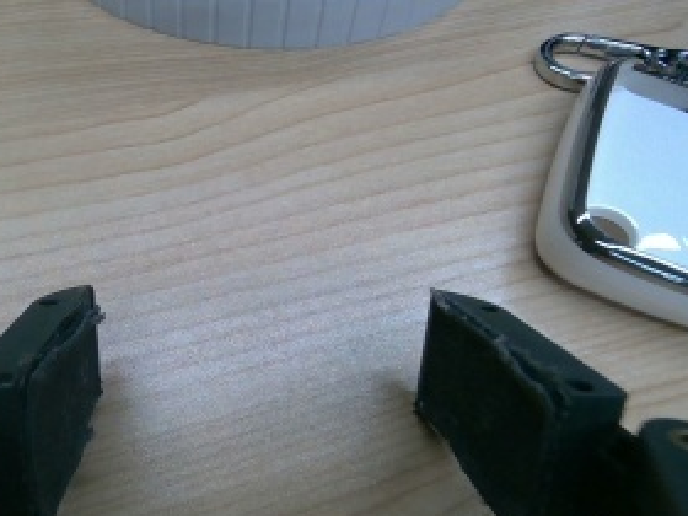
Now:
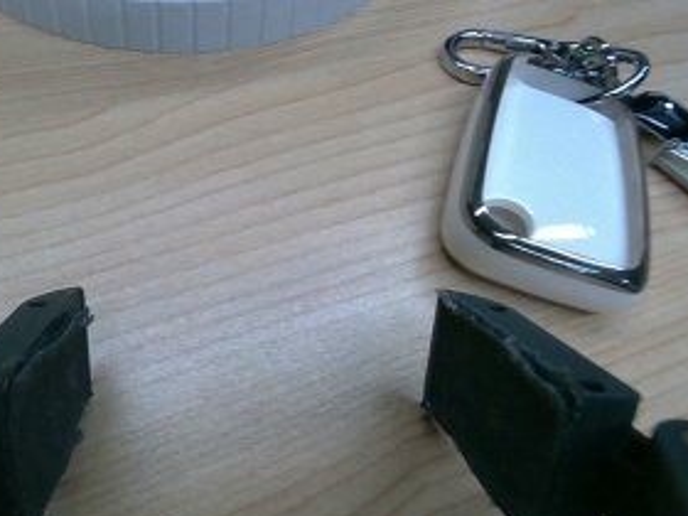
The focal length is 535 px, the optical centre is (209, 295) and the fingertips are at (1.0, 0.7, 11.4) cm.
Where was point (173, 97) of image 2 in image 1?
[260, 92]
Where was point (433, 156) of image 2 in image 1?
[527, 161]
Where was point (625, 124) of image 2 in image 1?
out of view
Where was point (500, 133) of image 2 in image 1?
[603, 141]
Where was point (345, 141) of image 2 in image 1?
[434, 143]
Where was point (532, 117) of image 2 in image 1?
[637, 125]
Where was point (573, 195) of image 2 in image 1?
[681, 206]
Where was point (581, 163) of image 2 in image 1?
out of view
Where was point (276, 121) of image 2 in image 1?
[364, 120]
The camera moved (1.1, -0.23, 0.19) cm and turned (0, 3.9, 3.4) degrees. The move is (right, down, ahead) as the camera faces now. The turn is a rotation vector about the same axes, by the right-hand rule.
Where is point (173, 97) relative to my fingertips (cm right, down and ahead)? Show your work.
Match in image 1: (260, 92)
Lens distortion: small
Corrected for the turn = (260, 92) rotated by (0, -3.9, -3.4) degrees = (211, 91)
Shift in x = 211 - 173 = 38 px
Pixels from centre = 211 - 209 = 2 px
Depth = (focal length × move right - pixels from centre × move ahead) / shift = (535 × 1.1 - 2 × 0.19) / 38 = (588.5 - 0.38) / 38 = 588.12 / 38 = 15.5 cm
Right of the camera = (x - centre x) × depth / focal length = (173 - 209) × 15.5 / 535 = -1.0 cm
Down from the camera = (y - centre y) × depth / focal length = (97 - 295) × 15.5 / 535 = -5.7 cm
From the fingertips = (right, down, depth) - fingertips = (-1.0, -5.7, 15.5) - (1.0, 0.7, 11.4) = (-2.0, -6.4, 4.1) cm
If I closed now, would that point be between the fingertips? no
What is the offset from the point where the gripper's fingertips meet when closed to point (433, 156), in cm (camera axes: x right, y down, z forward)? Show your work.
Match in image 1: (527, 161)
Lens distortion: small
Corrected for the turn = (527, 161) rotated by (0, -3.9, -3.4) degrees = (472, 149)
Shift in x = 472 - 433 = 39 px
Pixels from centre = 472 - 209 = 263 px
Depth = (focal length × move right - pixels from centre × move ahead) / shift = (535 × 1.1 - 263 × 0.19) / 39 = (588.5 - 49.97) / 39 = 538.53 / 39 = 13.8 cm
Right of the camera = (x - centre x) × depth / focal length = (433 - 209) × 13.8 / 535 = 5.8 cm
Down from the camera = (y - centre y) × depth / focal length = (156 - 295) × 13.8 / 535 = -3.6 cm
From the fingertips = (right, down, depth) - fingertips = (5.8, -3.6, 13.8) - (1.0, 0.7, 11.4) = (4.8, -4.3, 2.4) cm
If I closed now, would that point be between the fingertips? no
